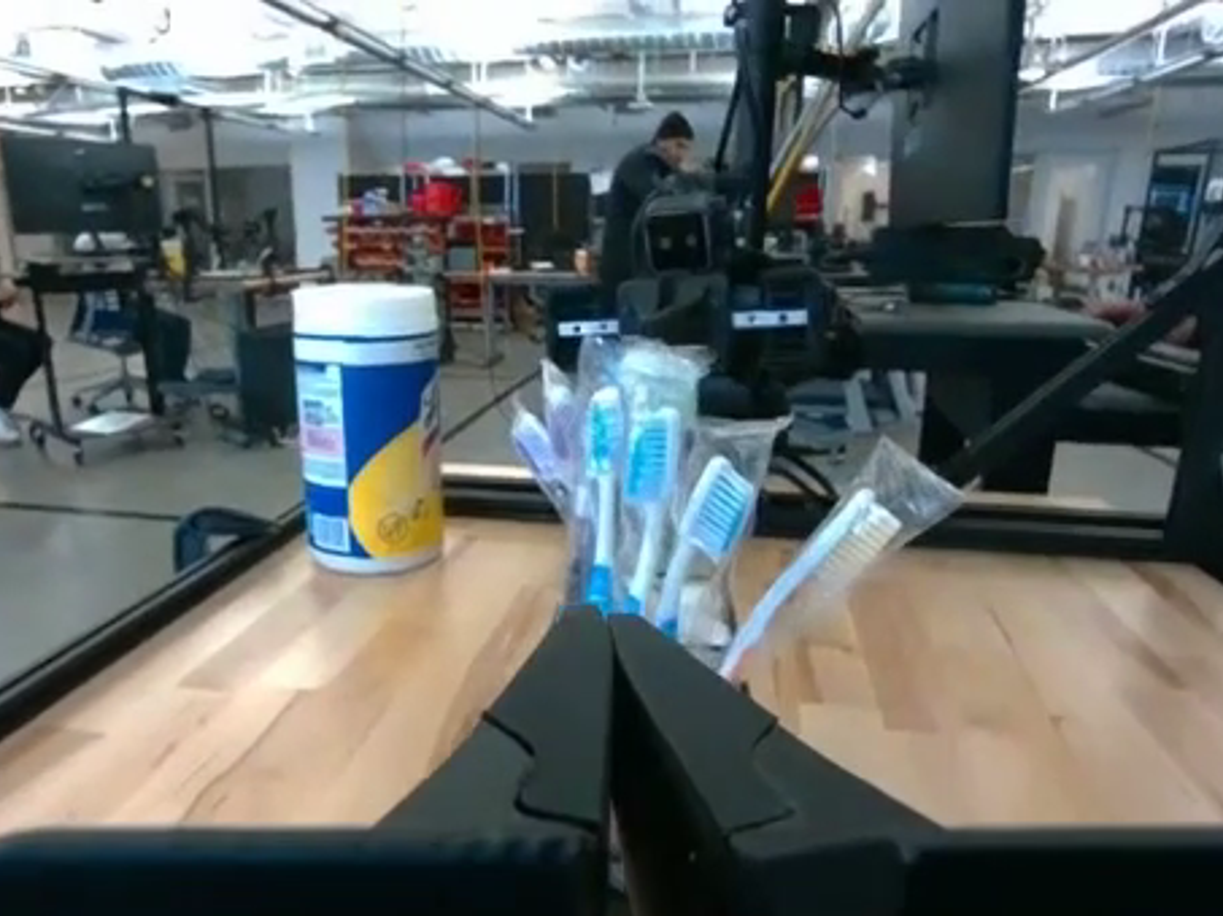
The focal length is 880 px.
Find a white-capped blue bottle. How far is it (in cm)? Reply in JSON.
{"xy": [363, 322], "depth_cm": 57.0}
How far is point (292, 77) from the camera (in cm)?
478.5
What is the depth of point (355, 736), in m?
0.428
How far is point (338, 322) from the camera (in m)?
0.574
